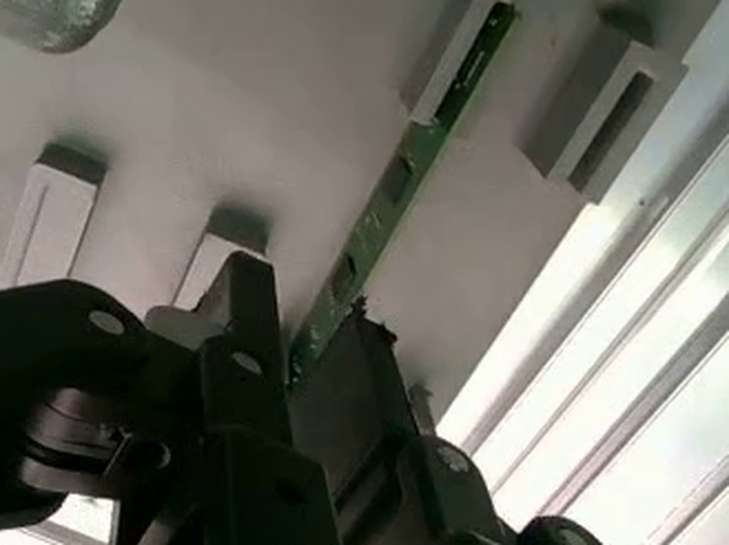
What's the grey holder block at <621, 85>'s width in centimetres? Reply in plain English.

Close to 2.3 cm.

how far the grey holder block at <621, 85> from the green board at <424, 140>
Use centimetres. Reply in plain English.

4.5 cm

